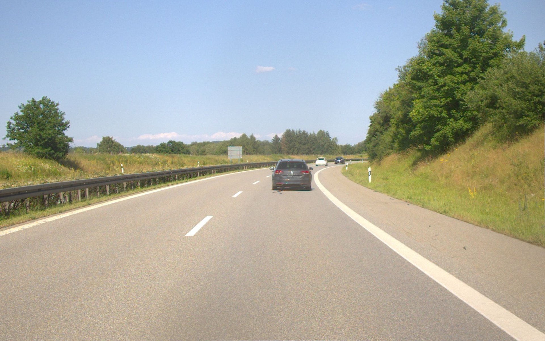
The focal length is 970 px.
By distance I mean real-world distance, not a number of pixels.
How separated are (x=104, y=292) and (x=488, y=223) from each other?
498 inches

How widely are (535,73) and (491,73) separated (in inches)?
659

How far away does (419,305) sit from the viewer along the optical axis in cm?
998

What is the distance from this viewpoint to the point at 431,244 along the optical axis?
16834 millimetres

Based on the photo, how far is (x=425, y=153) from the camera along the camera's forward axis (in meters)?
74.2

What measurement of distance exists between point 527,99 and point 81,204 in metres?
25.6

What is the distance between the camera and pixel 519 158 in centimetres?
3966

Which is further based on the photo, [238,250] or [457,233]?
[457,233]

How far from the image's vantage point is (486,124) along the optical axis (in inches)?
2501

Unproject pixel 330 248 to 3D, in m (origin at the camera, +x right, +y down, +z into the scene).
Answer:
(0.99, 1.33, 16.00)

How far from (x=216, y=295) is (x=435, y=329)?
2.87 meters

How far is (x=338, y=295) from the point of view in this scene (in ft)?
35.2

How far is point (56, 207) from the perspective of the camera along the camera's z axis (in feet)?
85.0

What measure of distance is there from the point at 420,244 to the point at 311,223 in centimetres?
535

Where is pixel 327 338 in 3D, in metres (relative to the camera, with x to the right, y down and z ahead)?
(0.48, 1.44, 8.24)

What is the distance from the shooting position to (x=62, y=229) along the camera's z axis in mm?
19592

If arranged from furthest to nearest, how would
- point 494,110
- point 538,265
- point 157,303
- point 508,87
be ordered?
1. point 494,110
2. point 508,87
3. point 538,265
4. point 157,303

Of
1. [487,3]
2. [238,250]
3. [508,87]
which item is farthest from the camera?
[487,3]

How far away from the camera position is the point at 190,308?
971cm

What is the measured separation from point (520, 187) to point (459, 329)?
97.1ft

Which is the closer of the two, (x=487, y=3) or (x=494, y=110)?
(x=494, y=110)

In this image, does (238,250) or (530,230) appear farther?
(530,230)

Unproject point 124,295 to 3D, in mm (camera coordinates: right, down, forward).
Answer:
(-1581, 1375, 10484)
